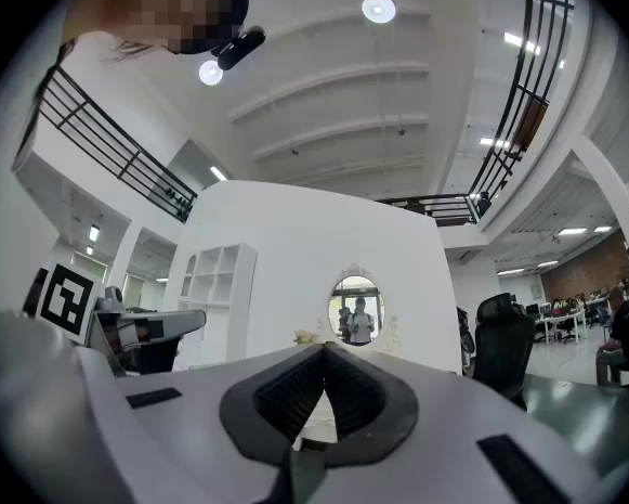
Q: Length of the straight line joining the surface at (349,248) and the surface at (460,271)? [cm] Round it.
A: 371 cm
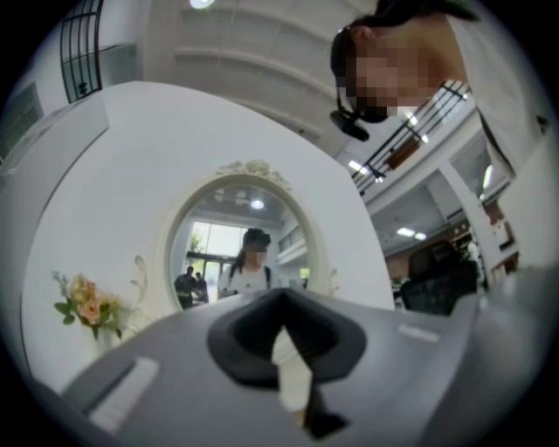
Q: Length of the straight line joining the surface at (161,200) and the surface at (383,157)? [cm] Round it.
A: 415 cm
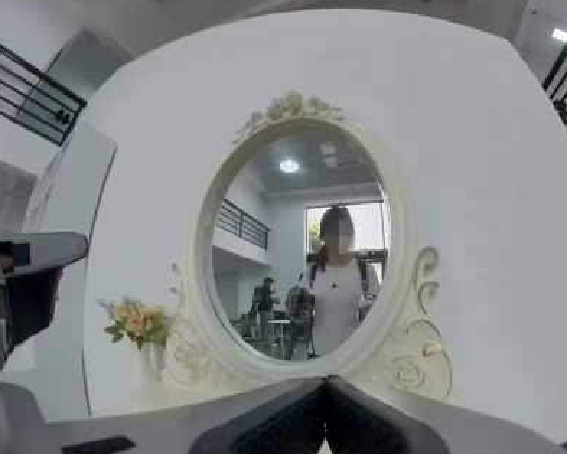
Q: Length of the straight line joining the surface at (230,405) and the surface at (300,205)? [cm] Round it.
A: 48 cm
